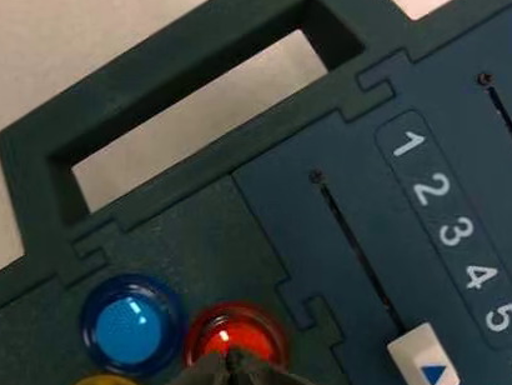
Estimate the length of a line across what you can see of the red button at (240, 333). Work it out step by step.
Real size ≈ 2.8 cm
Edges: (189, 333), (282, 334)
Size in pixels = √((282 − 189)² + (334 − 333)²) = 93 px
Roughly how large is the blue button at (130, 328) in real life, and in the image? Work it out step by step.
Real size ≈ 2.0 cm
Edges: (105, 354), (152, 307)
Size in pixels = √((152 − 105)² + (354 − 307)²) = 66 px
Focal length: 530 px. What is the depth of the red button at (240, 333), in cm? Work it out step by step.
Depth = focal length × real size / size in pixels = 530 × 2.8 / 93 = 16.0 cm
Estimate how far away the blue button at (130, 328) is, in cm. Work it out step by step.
Depth = focal length × real size / size in pixels = 530 × 2.0 / 66 = 16.1 cm
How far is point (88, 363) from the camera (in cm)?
16.8
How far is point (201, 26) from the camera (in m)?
0.16
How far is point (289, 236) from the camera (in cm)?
16.0
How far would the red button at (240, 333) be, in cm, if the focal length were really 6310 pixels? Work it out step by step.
Depth = focal length × real size / size in pixels = 6310 × 2.8 / 93 = 190.0 cm
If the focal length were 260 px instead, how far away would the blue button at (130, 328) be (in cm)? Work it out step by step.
Depth = focal length × real size / size in pixels = 260 × 2.0 / 66 = 7.9 cm
